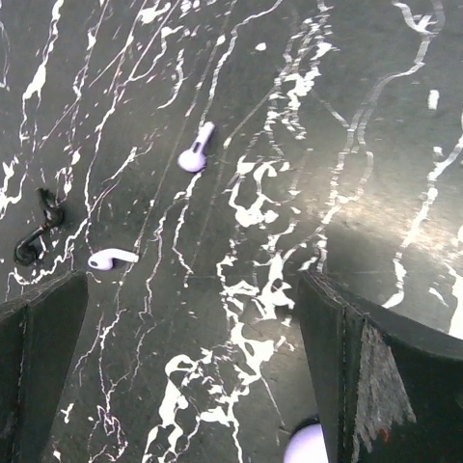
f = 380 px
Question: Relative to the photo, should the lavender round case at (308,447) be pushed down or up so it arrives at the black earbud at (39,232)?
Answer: up

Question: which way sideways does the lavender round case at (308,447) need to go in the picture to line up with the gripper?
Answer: left

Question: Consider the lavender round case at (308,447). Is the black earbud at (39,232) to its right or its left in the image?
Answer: left

